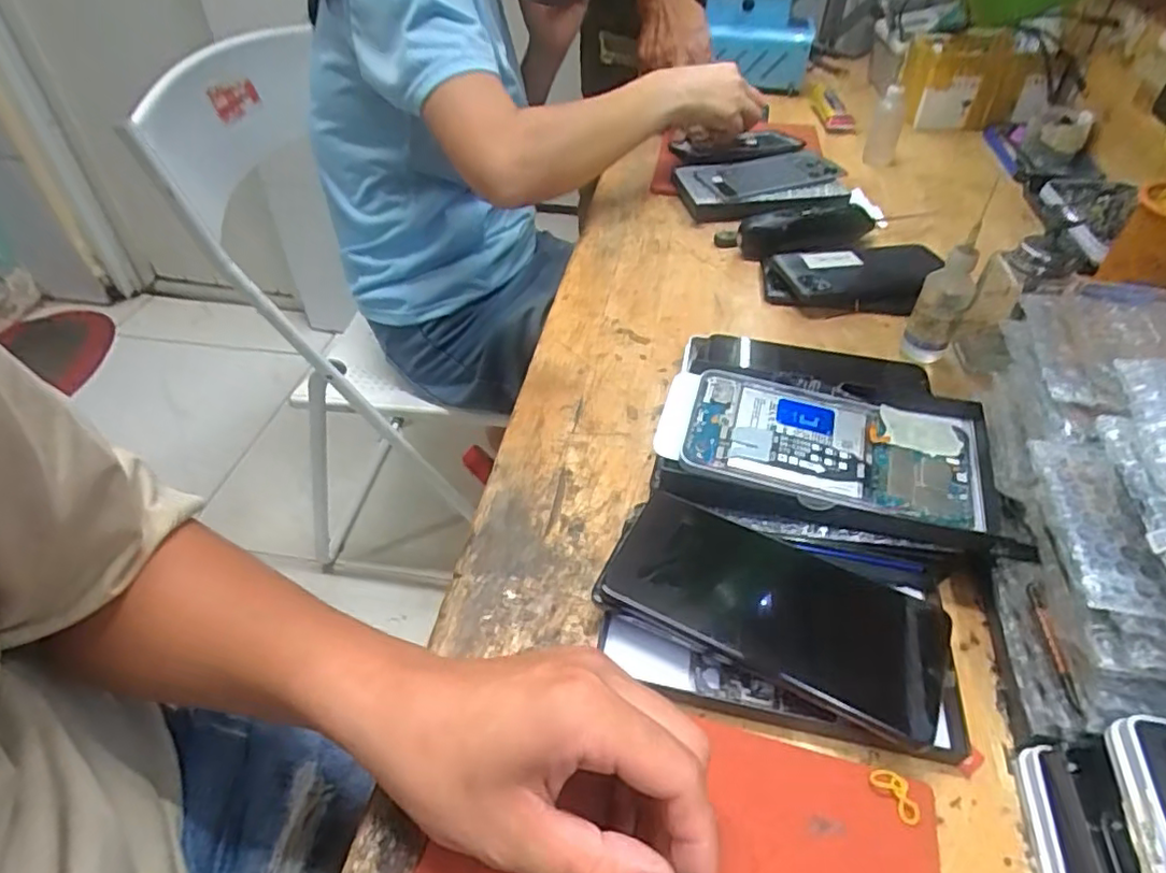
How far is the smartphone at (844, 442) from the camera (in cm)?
37.5
